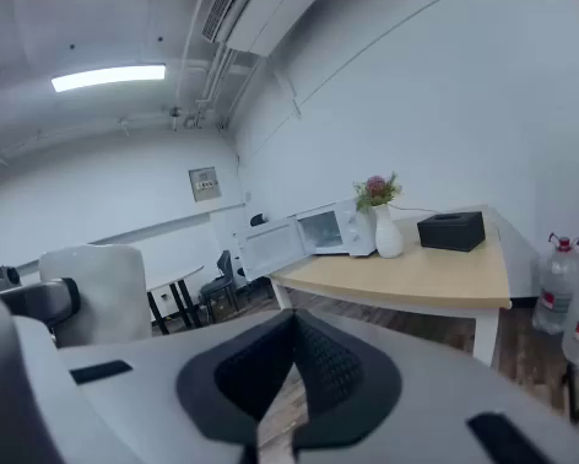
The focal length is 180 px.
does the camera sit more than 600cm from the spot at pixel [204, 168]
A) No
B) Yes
A
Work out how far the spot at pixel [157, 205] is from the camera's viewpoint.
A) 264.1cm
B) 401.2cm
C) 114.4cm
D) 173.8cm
A
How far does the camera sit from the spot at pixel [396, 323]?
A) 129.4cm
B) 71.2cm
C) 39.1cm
A
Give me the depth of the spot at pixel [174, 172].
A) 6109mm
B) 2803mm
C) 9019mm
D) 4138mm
B
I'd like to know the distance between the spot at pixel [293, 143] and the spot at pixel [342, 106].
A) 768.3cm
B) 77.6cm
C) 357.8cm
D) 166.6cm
B
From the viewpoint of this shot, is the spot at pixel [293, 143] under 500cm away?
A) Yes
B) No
A
